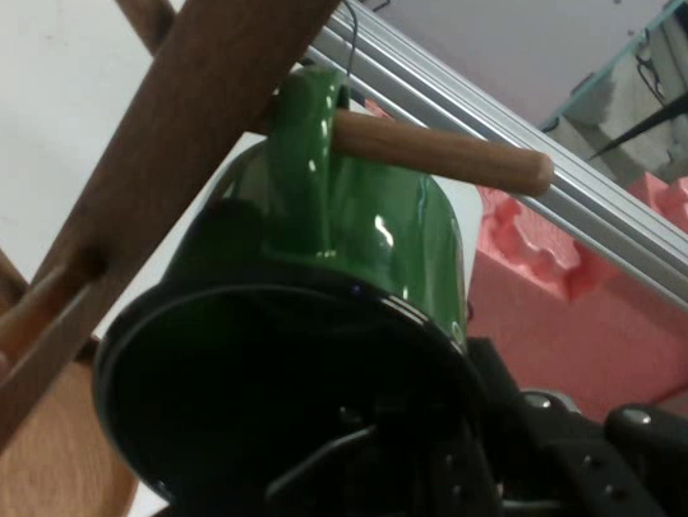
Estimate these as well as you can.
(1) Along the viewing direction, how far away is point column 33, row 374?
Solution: 26.0 cm
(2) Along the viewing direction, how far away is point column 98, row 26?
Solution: 56.1 cm
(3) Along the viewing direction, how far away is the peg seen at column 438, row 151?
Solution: 14.9 cm
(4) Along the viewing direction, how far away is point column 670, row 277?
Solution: 100.0 cm
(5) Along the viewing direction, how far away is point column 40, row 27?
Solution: 52.9 cm
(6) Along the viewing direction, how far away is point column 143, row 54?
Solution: 57.1 cm
